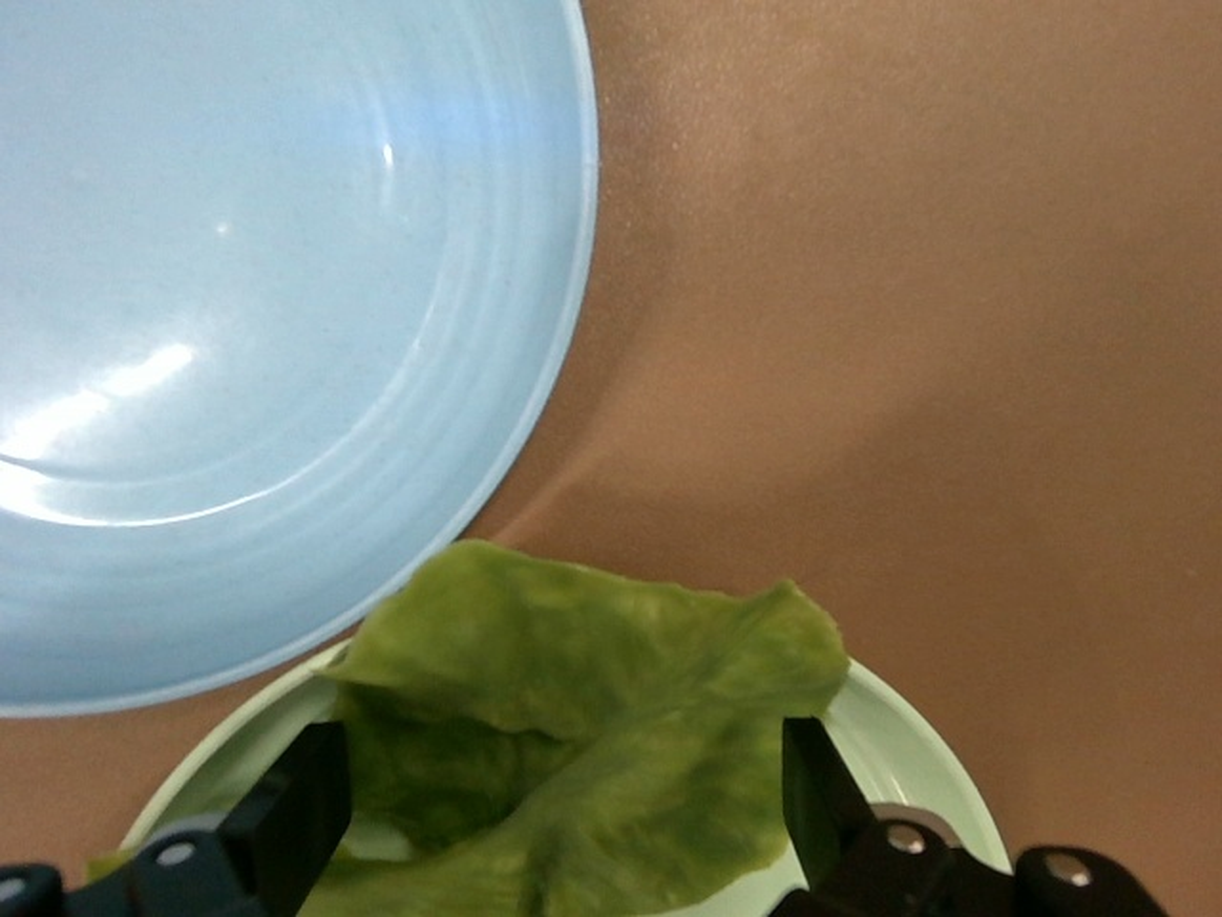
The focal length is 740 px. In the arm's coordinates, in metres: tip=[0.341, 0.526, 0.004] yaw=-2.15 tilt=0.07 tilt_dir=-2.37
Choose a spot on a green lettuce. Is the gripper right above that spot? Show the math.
Green lettuce: pixel (562, 725)
Spot straight below the gripper: (566, 730)
Offset right in the image ≈ -0.001 m
Offset up in the image ≈ 0.009 m
Image right, in the arm's axes = (cos(yaw), sin(yaw)) = (cos(-2.15), sin(-2.15)) = (-0.547, -0.837)
Image up, in the arm's axes = (-sin(yaw), cos(yaw)) = (0.837, -0.547)
Move = offset right × image right + offset up × image up = -0.001 × (-0.547, -0.837) + 0.009 × (0.837, -0.547) = (0.008, -0.004) m
Goal = tip + move = (0.341, 0.526) + (0.008, -0.004) = (0.349, 0.522) m
Distance to move = √(0.008² + (-0.004)²) = 0.009 m
Lined up (within 0.02 m)? 0.009 < 0.02, so yes
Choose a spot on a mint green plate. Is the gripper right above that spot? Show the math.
Mint green plate: pixel (902, 763)
Spot straight below the gripper: (566, 730)
Offset right in the image ≈ 0.072 m
Offset up in the image ≈ -0.004 m
Image right, in the arm's axes = (cos(yaw), sin(yaw)) = (cos(-2.15), sin(-2.15)) = (-0.547, -0.837)
Image up, in the arm's axes = (-sin(yaw), cos(yaw)) = (0.837, -0.547)
Move = offset right × image right + offset up × image up = 0.072 × (-0.547, -0.837) + (-0.004) × (0.837, -0.547) = (-0.043, -0.058) m
Goal = tip + move = (0.341, 0.526) + (-0.043, -0.058) = (0.298, 0.468) m
Distance to move = √((-0.043)² + (-0.058)²) = 0.072 m
Lined up (within 0.02 m)? 0.072 ≥ 0.02, so no
